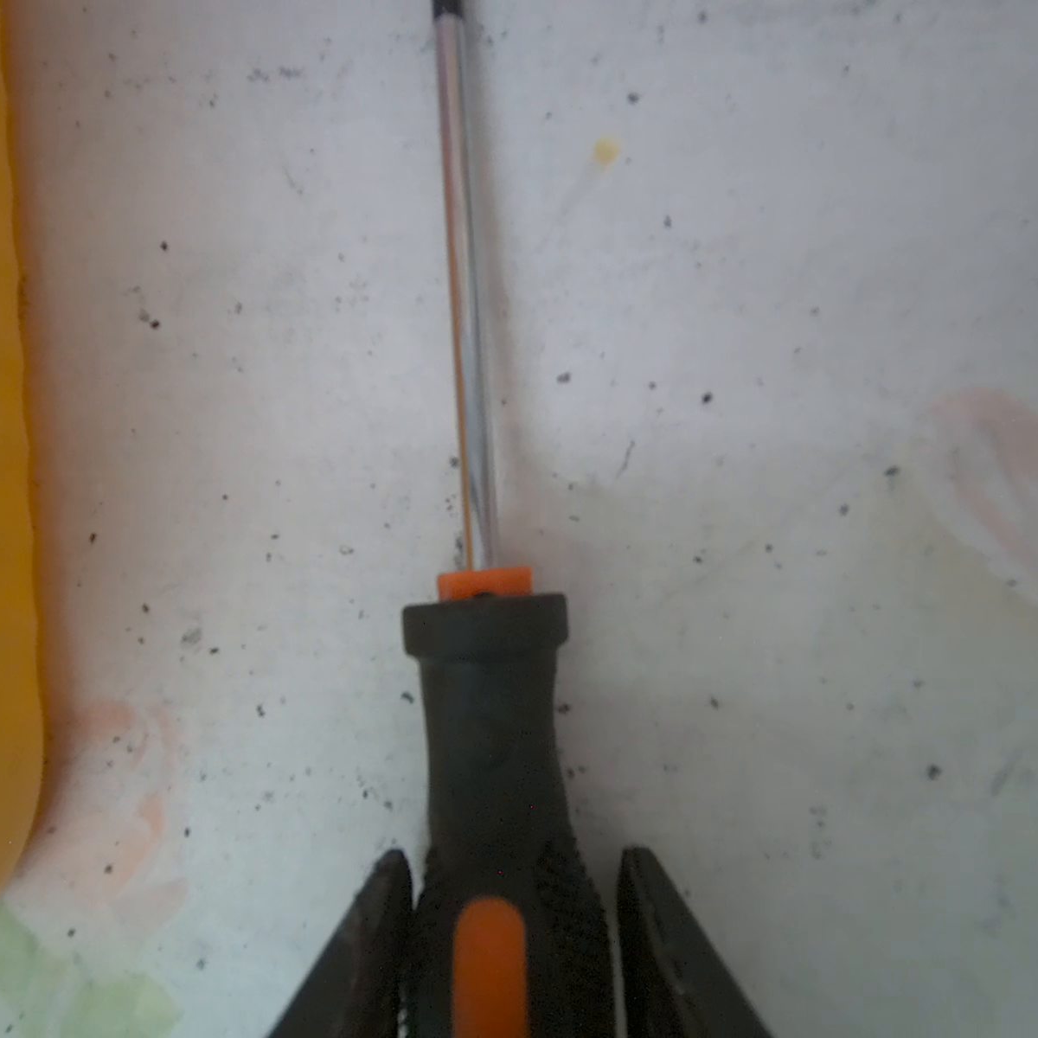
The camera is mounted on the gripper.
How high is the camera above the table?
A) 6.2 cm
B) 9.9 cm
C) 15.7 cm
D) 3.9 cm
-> B
